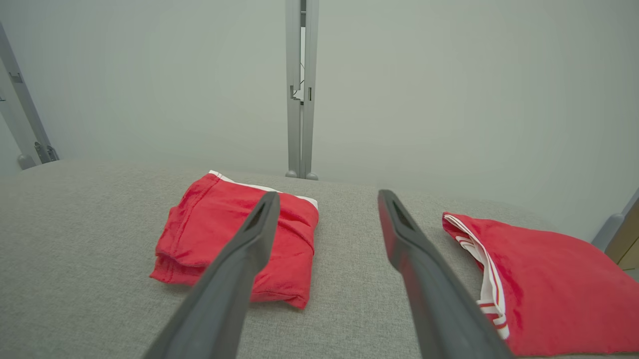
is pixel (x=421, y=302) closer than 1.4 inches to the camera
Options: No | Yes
No
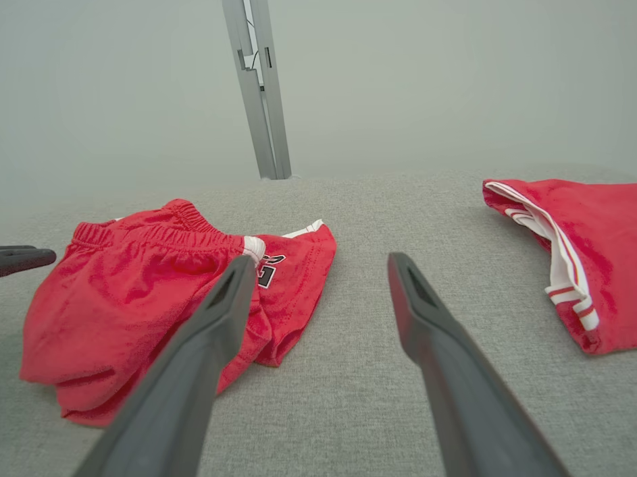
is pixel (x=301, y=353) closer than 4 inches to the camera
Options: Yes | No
No
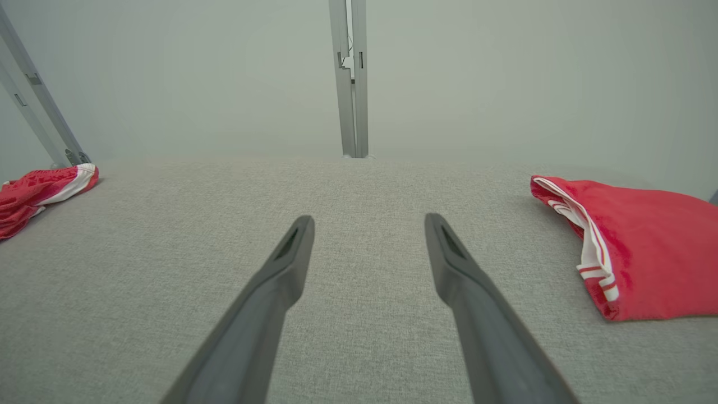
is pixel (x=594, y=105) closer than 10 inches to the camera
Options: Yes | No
No
